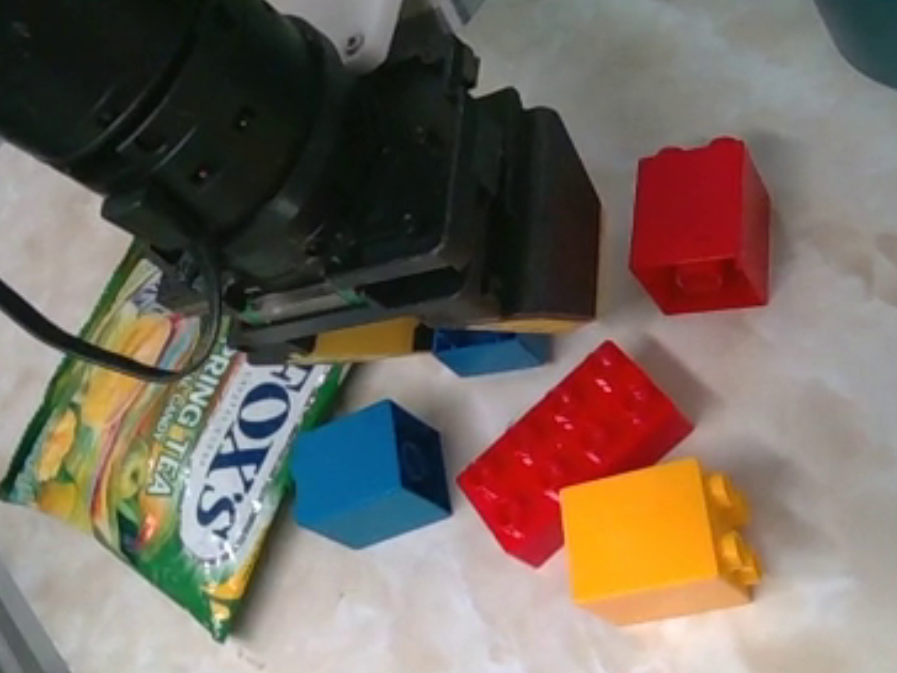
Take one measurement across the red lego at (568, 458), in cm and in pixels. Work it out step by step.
Real size ≈ 6.2 cm
Edge pixels: (491, 528), (652, 382)
Apparent size = sqrt((652 - 491)^2 + (528 - 382)^2) = 217 px
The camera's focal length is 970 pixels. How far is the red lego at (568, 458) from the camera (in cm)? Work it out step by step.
Depth = focal length * real size / apparent size = 970 * 6.2 / 217 = 27.7 cm
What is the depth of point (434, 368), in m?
0.342
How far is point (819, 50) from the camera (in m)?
0.311
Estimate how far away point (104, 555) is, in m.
0.393
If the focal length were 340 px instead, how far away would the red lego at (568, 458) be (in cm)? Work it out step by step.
Depth = focal length * real size / apparent size = 340 * 6.2 / 217 = 9.7 cm
